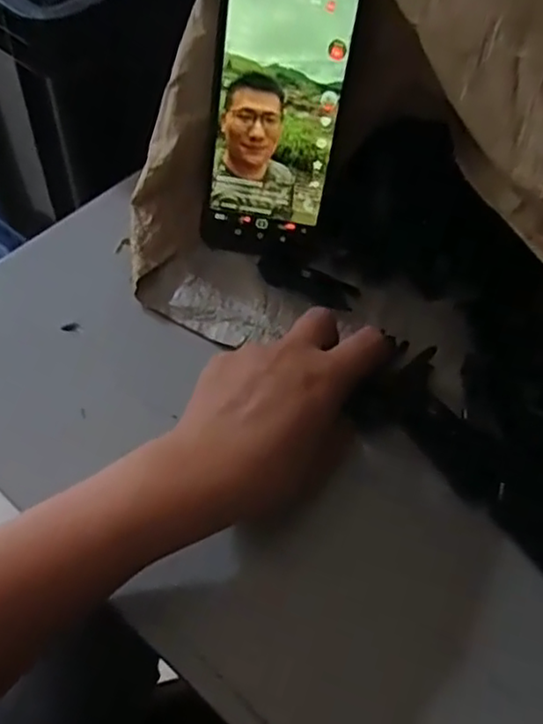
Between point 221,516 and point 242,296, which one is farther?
point 242,296

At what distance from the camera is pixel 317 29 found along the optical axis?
361mm

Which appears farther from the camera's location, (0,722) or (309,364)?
(0,722)

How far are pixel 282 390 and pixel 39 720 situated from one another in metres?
0.261

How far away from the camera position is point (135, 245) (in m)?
0.416

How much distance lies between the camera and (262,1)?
0.355 m

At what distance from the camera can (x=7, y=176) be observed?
0.717 m

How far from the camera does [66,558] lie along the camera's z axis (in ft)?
0.870

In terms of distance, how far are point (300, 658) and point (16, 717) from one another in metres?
0.196

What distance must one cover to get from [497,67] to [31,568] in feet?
0.938

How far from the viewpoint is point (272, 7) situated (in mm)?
357

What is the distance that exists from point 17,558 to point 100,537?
3.3 centimetres

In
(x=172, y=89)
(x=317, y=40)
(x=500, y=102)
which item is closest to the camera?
(x=500, y=102)

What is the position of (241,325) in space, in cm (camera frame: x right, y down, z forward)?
(-1.9, -2.3, 41.2)

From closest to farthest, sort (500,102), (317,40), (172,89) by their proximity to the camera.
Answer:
(500,102)
(317,40)
(172,89)

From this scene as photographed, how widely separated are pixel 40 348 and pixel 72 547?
16.0 centimetres

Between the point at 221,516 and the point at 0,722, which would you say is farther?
the point at 0,722

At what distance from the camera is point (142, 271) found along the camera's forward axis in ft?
1.348

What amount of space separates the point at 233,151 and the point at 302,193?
50 mm

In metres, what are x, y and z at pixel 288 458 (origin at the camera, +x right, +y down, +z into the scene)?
(0.008, 0.045, 0.308)

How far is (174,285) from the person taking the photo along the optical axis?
419 millimetres

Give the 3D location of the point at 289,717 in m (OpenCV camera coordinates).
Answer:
(0.008, 0.162, 0.299)

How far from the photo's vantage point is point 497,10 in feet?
0.900
